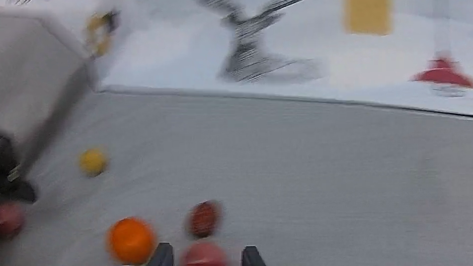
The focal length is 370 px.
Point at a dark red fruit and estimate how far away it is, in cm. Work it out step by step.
Location: (205, 219)
Edges: (189, 215), (218, 225)
Size in the image = sqrt((218 - 189)^2 + (225 - 215)^2) = 31 px
Physical size: about 2.4 cm
Depth = focal length * physical size / size in the image = 370 * 2.4 / 31 = 28.6 cm
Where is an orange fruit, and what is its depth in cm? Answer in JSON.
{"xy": [132, 239], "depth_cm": 26.6}
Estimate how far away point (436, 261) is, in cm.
22.4
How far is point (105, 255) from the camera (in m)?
0.286
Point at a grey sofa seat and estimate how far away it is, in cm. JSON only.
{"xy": [360, 182], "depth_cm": 29.3}
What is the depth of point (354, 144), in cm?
32.6
